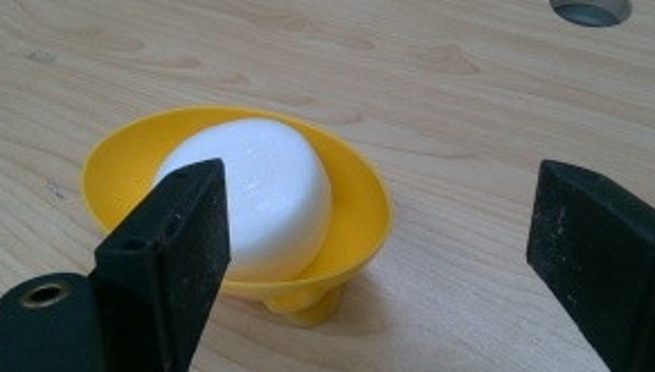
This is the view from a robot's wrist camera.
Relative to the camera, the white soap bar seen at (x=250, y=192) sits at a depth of 17.3cm.
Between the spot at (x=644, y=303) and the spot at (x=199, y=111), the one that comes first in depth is the spot at (x=644, y=303).
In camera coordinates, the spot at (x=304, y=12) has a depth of 33.7cm.
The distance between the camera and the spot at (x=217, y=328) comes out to 21.2cm.
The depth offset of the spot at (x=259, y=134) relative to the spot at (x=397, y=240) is -3.8cm.
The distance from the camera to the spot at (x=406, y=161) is 25.4cm.
